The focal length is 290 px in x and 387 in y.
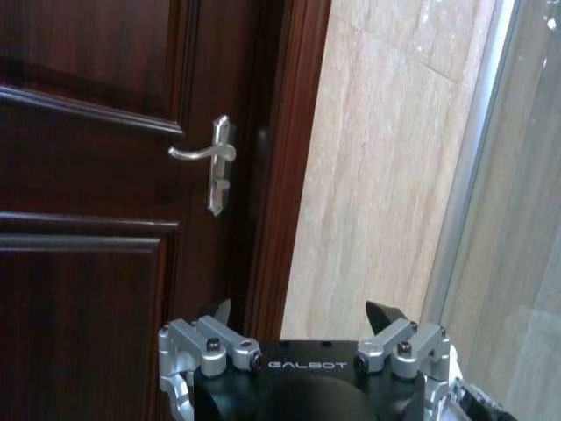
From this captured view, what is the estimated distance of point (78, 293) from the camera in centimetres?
50.5

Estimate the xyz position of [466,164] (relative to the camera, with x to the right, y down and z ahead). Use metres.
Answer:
(0.485, -0.099, 0.760)

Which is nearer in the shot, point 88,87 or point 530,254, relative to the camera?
point 88,87

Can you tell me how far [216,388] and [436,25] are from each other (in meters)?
0.741

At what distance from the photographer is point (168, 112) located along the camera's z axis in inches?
20.17

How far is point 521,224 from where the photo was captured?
1.017m

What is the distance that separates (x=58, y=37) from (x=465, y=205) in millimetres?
911

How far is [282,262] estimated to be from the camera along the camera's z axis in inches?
21.41

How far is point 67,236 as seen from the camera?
0.479 m

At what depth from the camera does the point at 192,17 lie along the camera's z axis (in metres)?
0.498

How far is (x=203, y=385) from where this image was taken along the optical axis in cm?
12.4

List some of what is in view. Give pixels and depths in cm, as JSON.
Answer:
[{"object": "door handle", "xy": [215, 158], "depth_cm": 55.2}]

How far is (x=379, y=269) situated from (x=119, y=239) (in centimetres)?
57.4

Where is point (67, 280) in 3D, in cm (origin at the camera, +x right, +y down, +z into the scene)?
(-38.0, 8.7, 49.3)

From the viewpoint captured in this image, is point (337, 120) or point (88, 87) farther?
point (337, 120)

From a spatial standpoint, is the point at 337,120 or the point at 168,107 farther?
the point at 337,120

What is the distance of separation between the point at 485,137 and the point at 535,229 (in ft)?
1.715

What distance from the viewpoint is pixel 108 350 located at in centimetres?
54.9
